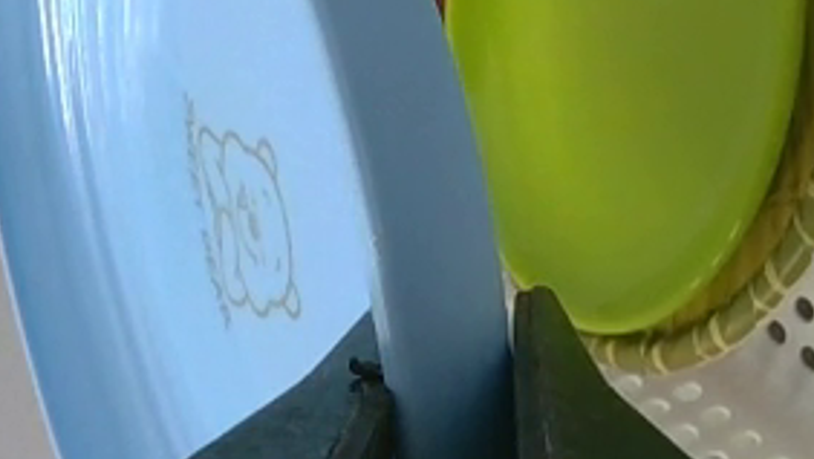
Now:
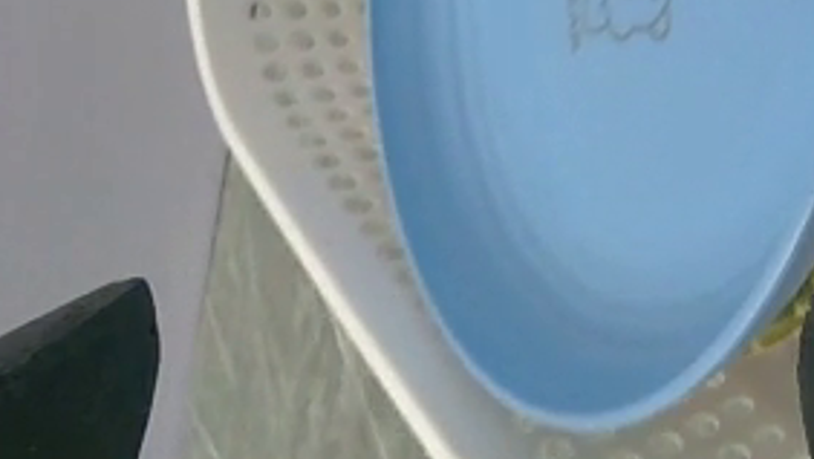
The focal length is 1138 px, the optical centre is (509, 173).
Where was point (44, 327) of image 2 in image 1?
on the gripper
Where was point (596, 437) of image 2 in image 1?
hidden
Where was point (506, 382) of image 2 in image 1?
hidden
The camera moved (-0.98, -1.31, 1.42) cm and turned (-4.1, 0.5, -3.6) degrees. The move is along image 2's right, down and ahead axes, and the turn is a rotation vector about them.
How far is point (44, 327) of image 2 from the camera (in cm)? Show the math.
Match in image 1: it moves with the camera, so can't triangulate
Depth by eye ≈ 12.5 cm
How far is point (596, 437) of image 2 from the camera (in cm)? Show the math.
Match in image 1: hidden, so can't triangulate
Depth by eye ≈ 26.5 cm
